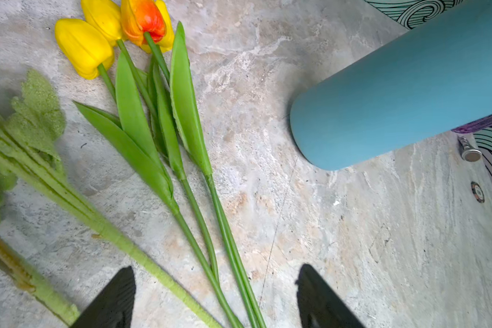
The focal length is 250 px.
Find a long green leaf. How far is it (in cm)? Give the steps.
Location: (151, 172)
Edge pixels: (90, 106), (171, 193)
Apparent size = sqrt((171 - 90)^2 + (193 - 106)^2) = 119 px
Real size: about 9.3 cm
Distance = focal length * real size / apparent size = 250 * 9.3 / 119 = 19.5 cm
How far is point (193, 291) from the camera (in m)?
0.20
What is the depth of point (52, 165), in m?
0.17
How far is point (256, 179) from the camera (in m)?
0.26
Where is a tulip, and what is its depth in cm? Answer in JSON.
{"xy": [102, 10], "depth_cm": 20.7}
